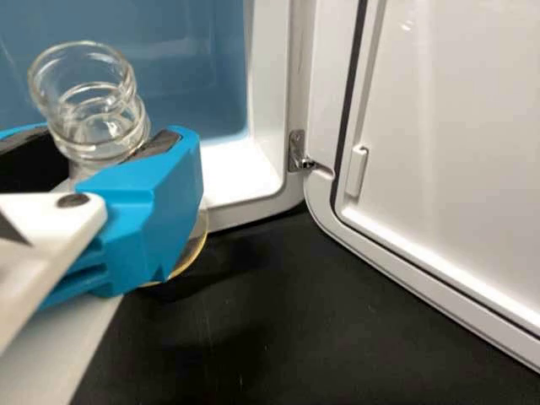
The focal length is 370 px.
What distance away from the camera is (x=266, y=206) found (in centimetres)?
28.2

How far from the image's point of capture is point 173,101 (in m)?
0.391

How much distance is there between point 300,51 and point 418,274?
0.152 meters

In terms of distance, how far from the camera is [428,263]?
0.704 ft

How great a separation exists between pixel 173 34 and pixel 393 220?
11.30 inches

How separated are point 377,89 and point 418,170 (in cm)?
4.9

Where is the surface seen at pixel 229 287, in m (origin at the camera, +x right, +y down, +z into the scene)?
(-0.024, 0.056, 0.245)

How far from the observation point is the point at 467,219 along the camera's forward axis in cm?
19.1

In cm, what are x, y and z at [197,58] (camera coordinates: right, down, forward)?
(-7.2, -15.2, 38.9)

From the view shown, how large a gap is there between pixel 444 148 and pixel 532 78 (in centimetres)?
4.7

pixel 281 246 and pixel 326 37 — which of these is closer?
pixel 326 37

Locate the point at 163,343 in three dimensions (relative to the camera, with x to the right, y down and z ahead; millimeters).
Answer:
(-60, 82, 215)

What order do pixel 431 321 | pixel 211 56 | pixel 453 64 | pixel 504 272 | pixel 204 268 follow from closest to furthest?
pixel 453 64 < pixel 504 272 < pixel 431 321 < pixel 204 268 < pixel 211 56

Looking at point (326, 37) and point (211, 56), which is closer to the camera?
point (326, 37)

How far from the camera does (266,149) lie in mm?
294

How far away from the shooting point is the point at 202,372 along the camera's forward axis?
7.97 inches

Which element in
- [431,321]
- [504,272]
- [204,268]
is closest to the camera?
[504,272]

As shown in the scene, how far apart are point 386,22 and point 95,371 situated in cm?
23.6

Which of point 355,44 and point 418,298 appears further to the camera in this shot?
point 418,298

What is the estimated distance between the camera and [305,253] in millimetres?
268

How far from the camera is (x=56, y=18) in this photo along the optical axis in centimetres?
33.0

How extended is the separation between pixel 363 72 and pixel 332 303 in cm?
13.9

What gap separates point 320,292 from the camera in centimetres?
24.2
